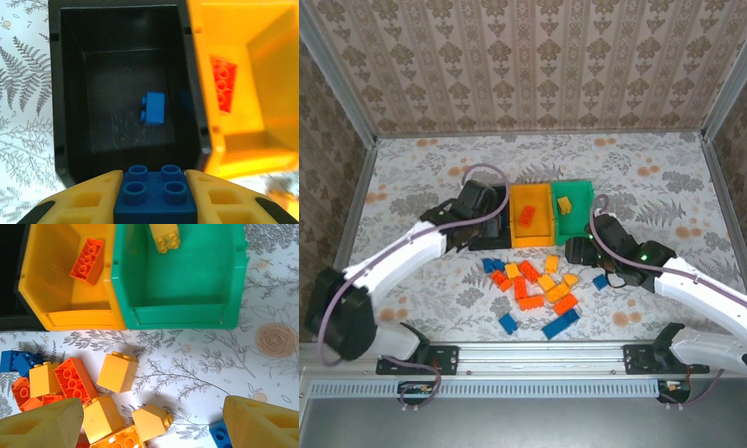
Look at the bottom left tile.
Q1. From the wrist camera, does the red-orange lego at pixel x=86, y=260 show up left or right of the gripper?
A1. left

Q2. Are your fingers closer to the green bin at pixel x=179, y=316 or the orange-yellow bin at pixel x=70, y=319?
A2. the green bin

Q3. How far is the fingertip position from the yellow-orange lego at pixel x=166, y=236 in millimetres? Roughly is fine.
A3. roughly 207 millimetres

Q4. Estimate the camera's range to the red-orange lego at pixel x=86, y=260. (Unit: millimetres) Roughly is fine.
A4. roughly 268 millimetres

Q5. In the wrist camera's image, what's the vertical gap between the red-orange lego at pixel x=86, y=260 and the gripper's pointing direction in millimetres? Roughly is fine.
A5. up: 59 millimetres

